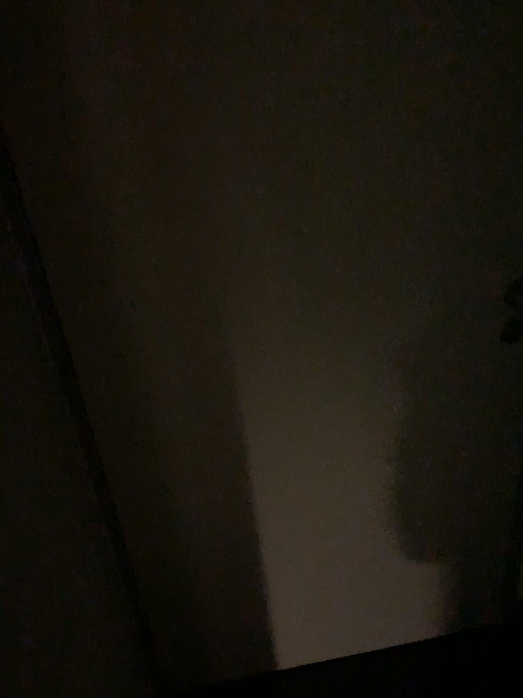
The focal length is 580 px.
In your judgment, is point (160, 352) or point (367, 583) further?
point (367, 583)

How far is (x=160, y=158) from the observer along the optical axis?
943 millimetres

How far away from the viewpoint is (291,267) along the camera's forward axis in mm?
1061

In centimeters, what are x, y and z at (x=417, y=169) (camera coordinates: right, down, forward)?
(27, -30, 101)

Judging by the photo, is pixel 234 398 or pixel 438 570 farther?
pixel 438 570

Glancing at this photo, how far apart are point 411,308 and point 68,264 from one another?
2.10 ft

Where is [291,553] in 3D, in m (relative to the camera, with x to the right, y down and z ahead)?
(0.07, 0.51, 1.39)

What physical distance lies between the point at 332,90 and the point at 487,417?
0.77 m

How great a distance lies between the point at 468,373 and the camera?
1210mm

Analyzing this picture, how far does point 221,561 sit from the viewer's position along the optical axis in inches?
53.9

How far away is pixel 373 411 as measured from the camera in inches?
48.4

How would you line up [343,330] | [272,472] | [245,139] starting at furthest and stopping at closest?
1. [272,472]
2. [343,330]
3. [245,139]

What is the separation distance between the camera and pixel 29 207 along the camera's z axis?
0.95m

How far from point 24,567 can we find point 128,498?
45cm

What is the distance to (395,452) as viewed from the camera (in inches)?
50.7

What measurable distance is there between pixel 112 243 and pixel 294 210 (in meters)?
0.32

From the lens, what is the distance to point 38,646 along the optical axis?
2.66ft

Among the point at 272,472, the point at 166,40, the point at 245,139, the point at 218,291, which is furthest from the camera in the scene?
the point at 272,472

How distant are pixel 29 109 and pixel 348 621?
139 cm

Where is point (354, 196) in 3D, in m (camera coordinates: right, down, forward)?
(0.16, -0.25, 1.02)

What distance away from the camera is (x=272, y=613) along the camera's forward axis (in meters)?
1.47

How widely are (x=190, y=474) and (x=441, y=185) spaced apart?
76 cm

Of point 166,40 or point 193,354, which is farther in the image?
point 193,354
